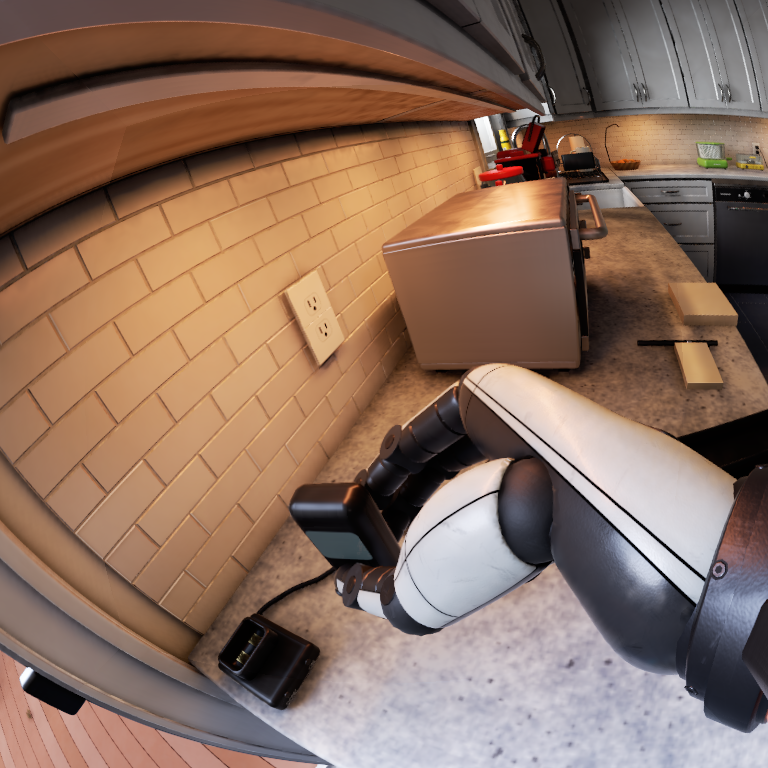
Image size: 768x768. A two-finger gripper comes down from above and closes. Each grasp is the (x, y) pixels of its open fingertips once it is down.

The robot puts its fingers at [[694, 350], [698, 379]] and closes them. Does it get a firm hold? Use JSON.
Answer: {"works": false, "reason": "too_narrow"}

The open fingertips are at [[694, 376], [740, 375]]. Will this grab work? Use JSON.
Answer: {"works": false, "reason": "finger_hits_object"}

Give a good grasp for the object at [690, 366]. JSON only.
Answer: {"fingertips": [[674, 366], [717, 361]]}

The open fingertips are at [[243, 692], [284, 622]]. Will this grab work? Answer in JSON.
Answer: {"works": true}

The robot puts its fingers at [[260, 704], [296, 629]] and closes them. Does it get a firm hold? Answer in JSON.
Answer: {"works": true}

